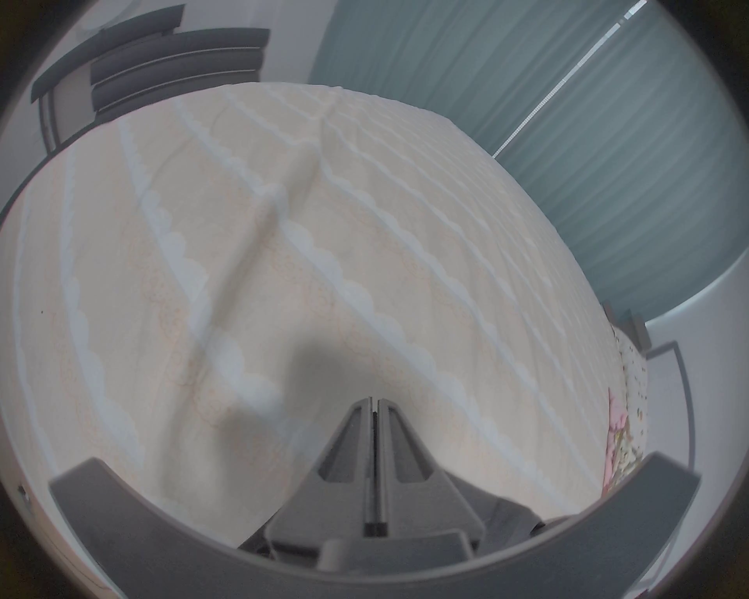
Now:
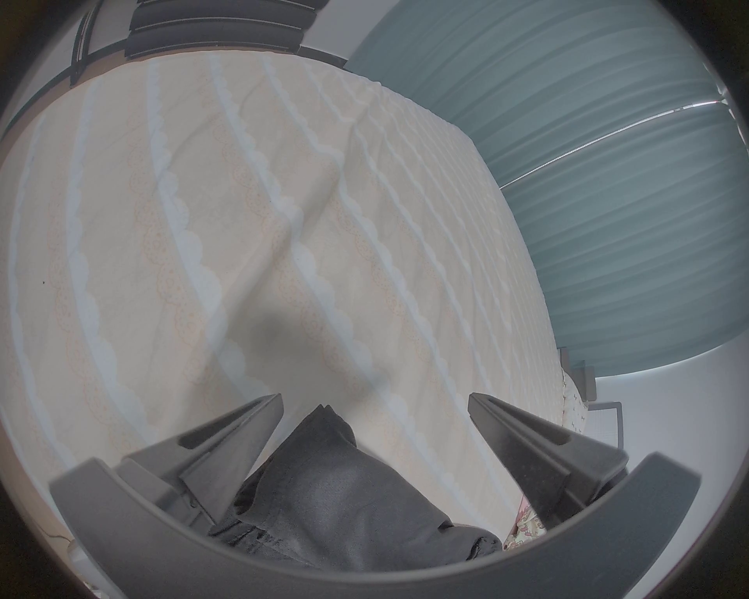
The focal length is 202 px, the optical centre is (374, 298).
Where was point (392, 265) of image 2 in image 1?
[401, 229]
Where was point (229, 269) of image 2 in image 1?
[215, 257]
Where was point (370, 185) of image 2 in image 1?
[356, 163]
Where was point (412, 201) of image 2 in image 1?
[405, 171]
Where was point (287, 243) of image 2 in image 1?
[275, 221]
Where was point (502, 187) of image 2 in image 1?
[495, 156]
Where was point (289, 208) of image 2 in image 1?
[272, 191]
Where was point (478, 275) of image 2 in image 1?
[498, 233]
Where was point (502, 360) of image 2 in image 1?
[552, 318]
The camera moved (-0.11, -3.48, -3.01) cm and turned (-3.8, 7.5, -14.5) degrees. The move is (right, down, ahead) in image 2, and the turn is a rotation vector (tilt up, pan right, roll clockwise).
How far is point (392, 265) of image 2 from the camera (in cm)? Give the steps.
In image 1: (401, 229)
Lens distortion: small
Corrected for the turn = (401, 229) rotated by (3.8, -7.5, 14.5) degrees = (393, 221)
Shift in y = 221 − 265 = -44 px
Pixels from centre = 221 − 298 = -77 px
Depth = (focal length × move down − pixels from centre × move ahead) / shift = (202 × (-3.48) − (-77) × (-3.01)) / (-44) = (-702.96 − 231.77) / (-44) = -934.73 / (-44) = 21.2 cm
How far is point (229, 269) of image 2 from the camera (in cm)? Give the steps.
In image 1: (215, 257)
Lens distortion: too large to triangulate
Estimated depth ≈ 11.2 cm
